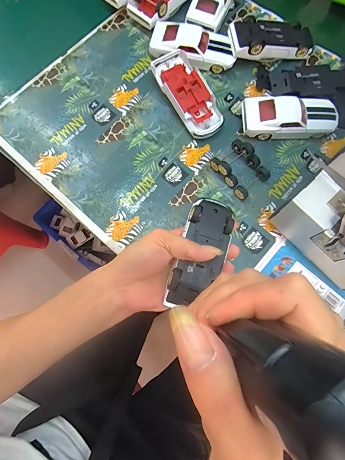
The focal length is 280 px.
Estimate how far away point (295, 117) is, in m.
0.384
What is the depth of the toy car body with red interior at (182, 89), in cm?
40.8
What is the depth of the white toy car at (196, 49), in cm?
42.9
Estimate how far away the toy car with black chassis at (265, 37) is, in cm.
42.9
